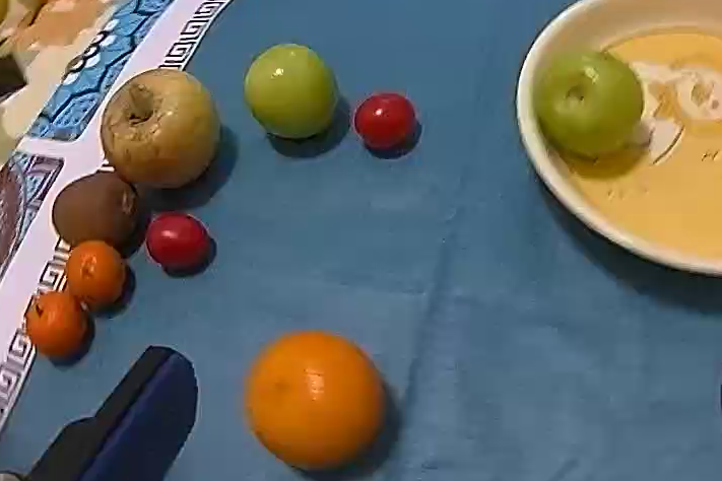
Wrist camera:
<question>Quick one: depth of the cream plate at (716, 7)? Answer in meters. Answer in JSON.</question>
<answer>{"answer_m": 0.35}</answer>
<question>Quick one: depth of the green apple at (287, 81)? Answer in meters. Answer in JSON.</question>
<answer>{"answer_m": 0.33}</answer>
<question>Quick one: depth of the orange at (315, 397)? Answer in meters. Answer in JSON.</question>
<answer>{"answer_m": 0.22}</answer>
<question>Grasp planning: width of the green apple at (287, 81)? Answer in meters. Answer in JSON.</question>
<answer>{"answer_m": 0.06}</answer>
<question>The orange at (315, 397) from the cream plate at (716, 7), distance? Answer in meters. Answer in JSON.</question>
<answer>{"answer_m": 0.31}</answer>
